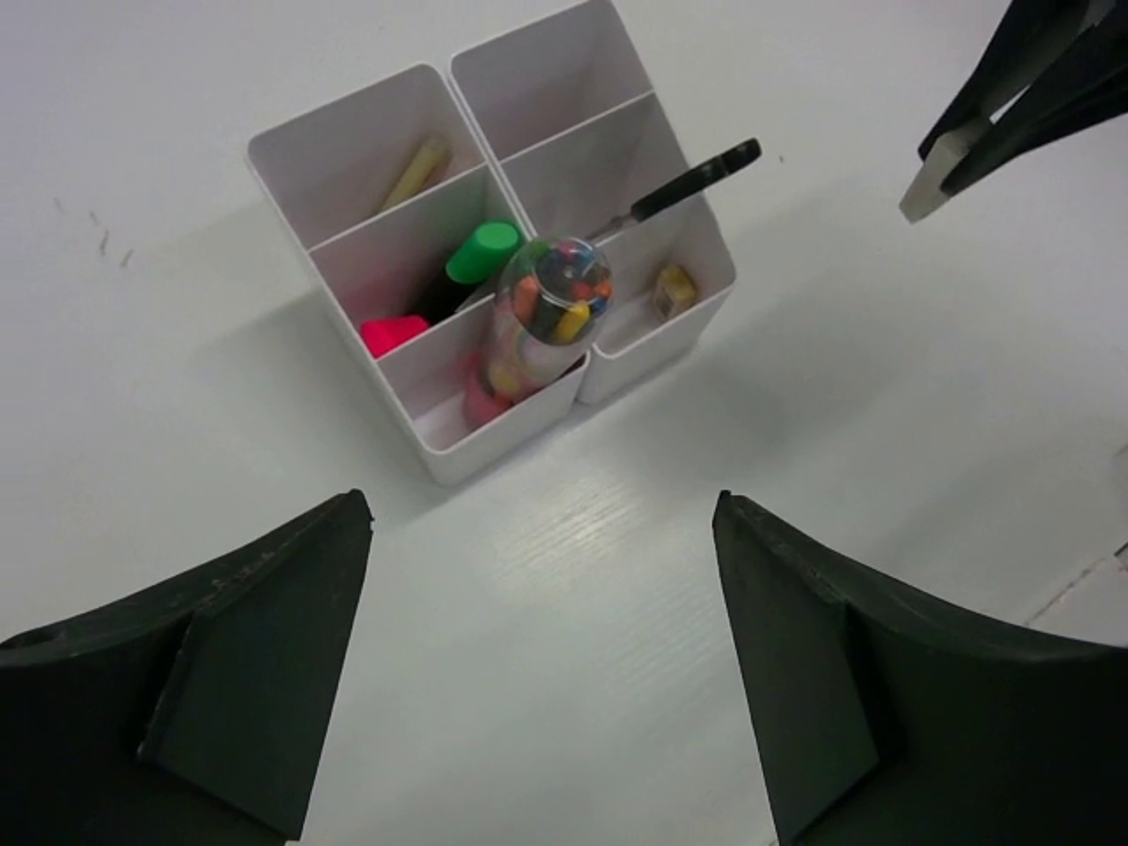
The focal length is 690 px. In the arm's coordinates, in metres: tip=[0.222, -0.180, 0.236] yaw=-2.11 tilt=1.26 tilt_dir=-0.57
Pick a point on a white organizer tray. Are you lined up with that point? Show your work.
White organizer tray: at (601, 145)
Spot straight below the gripper: (507, 626)
Error right in the image ≈ 0.039 m
Error up in the image ≈ 0.231 m
Image right, in the arm's axes = (cos(yaw), sin(yaw)) = (cos(-2.11), sin(-2.11)) = (-0.513, -0.858)
Image up, in the arm's axes = (-sin(yaw), cos(yaw)) = (0.858, -0.513)
Move = error right * image right + error up * image up = 0.039 * (-0.513, -0.858) + 0.231 * (0.858, -0.513) = (0.178, -0.152) m
Target = tip + move = (0.222, -0.180) + (0.178, -0.152) = (0.400, -0.332) m
Distance to move = sqrt(0.178^2 + (-0.152)^2) = 0.234 m
Lined up (within 0.02 m)? 0.234 >= 0.02, so no
